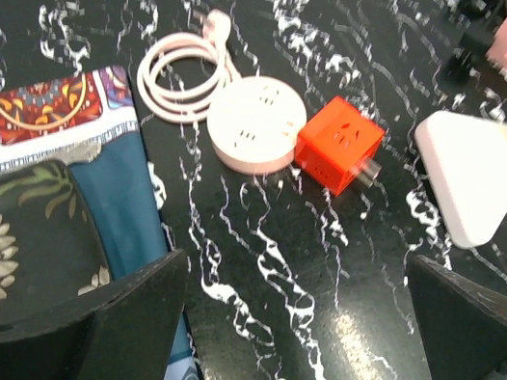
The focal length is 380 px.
* **pixel of the red cube plug:** (338,155)
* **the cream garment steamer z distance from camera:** No cream garment steamer in view.
* **round white socket (x, y):** (256,126)
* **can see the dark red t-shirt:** N.
